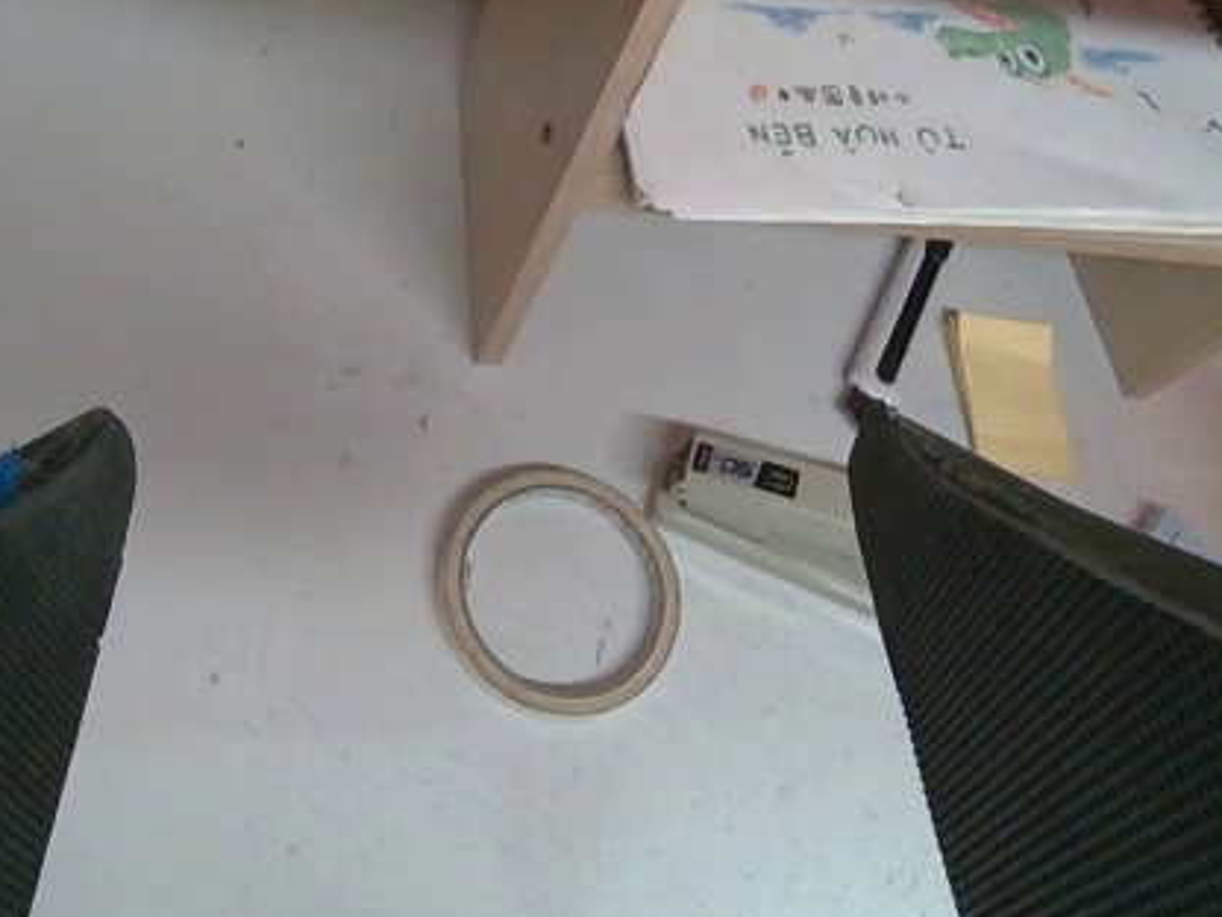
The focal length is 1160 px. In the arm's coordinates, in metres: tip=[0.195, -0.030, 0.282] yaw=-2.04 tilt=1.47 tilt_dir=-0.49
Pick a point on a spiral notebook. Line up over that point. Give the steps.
Spiral notebook: at (976, 107)
Spot straight below the gripper: (287, 812)
Gap right in the picture: about 0.217 m
Gap up in the picture: about 0.229 m
Picture right, in the arm's axes = (cos(yaw), sin(yaw)) = (cos(-2.04), sin(-2.04)) = (-0.452, -0.892)
Picture up, in the arm's axes = (-sin(yaw), cos(yaw)) = (0.892, -0.452)
Move = gap right * picture right + gap up * picture up = 0.217 * (-0.452, -0.892) + 0.229 * (0.892, -0.452) = (0.106, -0.297) m
Target = tip + move = (0.195, -0.030) + (0.106, -0.297) = (0.301, -0.327) m
Length of the move = sqrt(0.106^2 + (-0.297)^2) = 0.315 m
Lined up already (within 0.02 m)? 0.315 >= 0.02, so no
